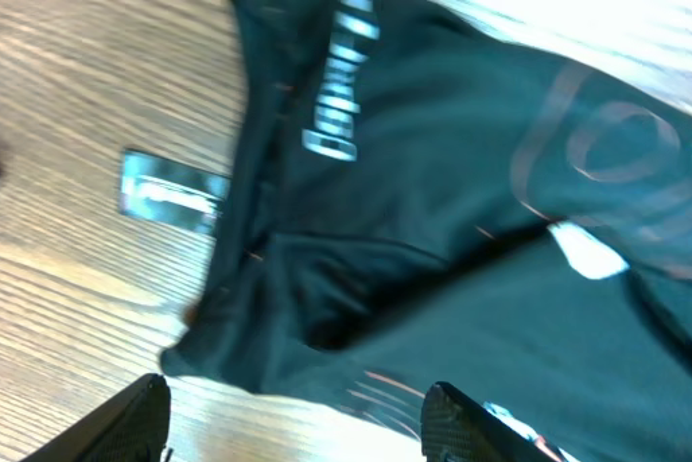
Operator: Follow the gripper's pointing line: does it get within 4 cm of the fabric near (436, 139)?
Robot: No.
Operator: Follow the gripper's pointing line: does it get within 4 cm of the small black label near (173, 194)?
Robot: No.
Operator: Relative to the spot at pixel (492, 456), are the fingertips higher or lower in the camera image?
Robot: In the camera image, the fingertips appear higher than the spot at pixel (492, 456).
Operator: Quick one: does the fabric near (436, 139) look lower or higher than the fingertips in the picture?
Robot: In the picture, the fabric near (436, 139) appears higher than the fingertips.
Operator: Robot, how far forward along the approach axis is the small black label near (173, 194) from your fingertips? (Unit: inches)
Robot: Roughly 4.3 in ahead of the tips.
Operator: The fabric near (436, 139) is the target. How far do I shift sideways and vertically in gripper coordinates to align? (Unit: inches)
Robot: Move the gripper 1.9 in to the right and 1.5 in up.
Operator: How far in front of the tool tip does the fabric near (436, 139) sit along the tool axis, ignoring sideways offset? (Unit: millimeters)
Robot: Around 84 mm to go.
